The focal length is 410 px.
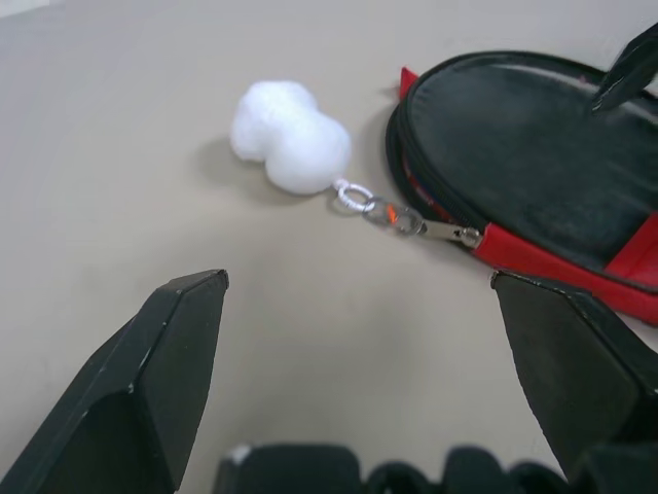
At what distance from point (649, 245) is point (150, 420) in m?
0.202

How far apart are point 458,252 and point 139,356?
14.9 centimetres

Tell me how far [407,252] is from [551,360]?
0.335 feet

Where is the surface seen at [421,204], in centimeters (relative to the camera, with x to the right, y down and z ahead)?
(4.3, -2.1, 19.1)

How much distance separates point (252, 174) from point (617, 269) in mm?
166

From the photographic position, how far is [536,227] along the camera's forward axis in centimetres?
17.5

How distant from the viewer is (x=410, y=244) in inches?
7.10

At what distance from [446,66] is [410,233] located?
125 mm

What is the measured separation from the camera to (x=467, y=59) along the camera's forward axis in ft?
0.820

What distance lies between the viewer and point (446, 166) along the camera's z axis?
0.626 feet

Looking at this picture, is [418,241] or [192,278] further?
[418,241]

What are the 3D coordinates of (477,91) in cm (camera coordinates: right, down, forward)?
(8.9, -9.4, 23.9)

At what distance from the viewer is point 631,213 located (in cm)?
18.8

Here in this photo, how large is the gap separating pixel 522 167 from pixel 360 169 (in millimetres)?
82

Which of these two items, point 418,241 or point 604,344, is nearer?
point 604,344

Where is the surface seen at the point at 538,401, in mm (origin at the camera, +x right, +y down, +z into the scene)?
(43, 31, 81)

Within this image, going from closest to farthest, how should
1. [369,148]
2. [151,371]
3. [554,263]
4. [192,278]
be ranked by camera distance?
[151,371] → [192,278] → [554,263] → [369,148]

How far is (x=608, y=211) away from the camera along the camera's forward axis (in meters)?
0.188

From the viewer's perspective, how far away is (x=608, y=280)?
0.509 ft

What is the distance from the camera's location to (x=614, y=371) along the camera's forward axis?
0.062 metres

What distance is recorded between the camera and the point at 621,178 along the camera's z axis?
8.03 inches

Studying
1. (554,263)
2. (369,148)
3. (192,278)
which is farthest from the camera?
(369,148)

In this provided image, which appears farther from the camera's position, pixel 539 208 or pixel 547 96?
pixel 547 96
